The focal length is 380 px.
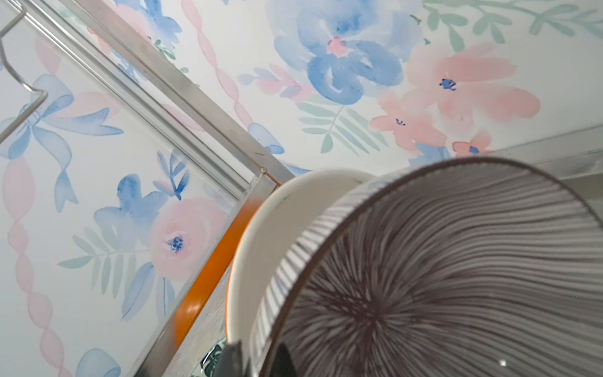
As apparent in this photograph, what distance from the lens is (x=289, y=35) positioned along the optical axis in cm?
37.3

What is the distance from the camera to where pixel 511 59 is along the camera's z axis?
0.940 feet

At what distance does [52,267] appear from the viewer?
0.549m

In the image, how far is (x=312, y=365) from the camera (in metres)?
0.124

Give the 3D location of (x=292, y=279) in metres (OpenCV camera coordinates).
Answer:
(-0.002, 0.017, 0.081)

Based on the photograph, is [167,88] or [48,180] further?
[48,180]

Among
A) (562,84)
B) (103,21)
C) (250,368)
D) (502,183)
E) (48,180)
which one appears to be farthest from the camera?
(48,180)

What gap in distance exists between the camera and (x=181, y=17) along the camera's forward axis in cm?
43.2

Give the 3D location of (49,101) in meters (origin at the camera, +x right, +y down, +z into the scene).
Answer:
(-0.407, -0.131, 0.567)

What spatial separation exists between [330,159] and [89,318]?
425mm

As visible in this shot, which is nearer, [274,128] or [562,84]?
[562,84]

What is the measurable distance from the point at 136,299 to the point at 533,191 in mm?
614

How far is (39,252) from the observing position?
0.540 metres

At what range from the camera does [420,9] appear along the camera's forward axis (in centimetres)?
28.9

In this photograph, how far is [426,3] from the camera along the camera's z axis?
0.283 meters

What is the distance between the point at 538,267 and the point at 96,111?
648mm

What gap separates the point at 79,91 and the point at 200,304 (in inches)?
21.57

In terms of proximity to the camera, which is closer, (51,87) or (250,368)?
(250,368)

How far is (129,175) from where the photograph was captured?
24.53 inches

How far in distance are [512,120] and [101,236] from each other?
56.8cm

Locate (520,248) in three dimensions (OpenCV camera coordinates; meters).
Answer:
(0.067, 0.017, 0.132)

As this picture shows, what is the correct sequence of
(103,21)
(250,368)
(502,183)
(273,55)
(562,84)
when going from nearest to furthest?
(250,368) → (502,183) → (103,21) → (562,84) → (273,55)

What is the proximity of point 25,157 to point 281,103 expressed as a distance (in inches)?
15.98
